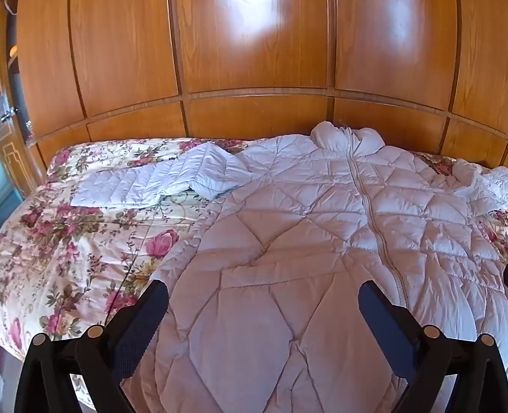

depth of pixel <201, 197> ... 42 cm
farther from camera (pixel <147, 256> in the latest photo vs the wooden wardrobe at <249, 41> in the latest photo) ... The wooden wardrobe at <249, 41> in the latest photo
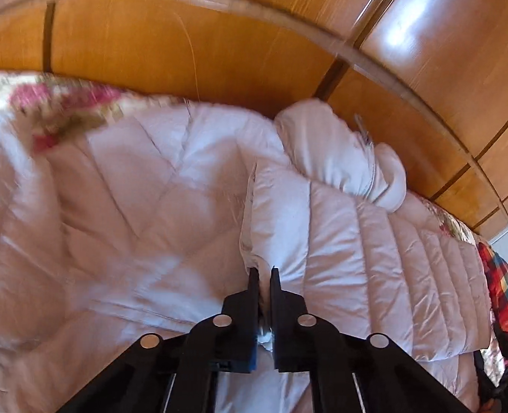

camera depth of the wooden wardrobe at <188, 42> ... 20 cm
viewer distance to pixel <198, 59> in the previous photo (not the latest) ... 43 cm
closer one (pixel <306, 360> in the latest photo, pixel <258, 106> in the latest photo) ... Pixel <306, 360> in the latest photo
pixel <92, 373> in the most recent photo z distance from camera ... 7 cm
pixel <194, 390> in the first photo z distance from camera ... 15 cm
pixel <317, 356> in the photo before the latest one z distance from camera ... 16 cm
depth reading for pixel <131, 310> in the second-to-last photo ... 8 cm
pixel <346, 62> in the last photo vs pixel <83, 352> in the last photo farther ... Pixel <346, 62> in the last photo
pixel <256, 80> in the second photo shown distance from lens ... 24 cm
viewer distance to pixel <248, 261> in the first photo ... 26 cm
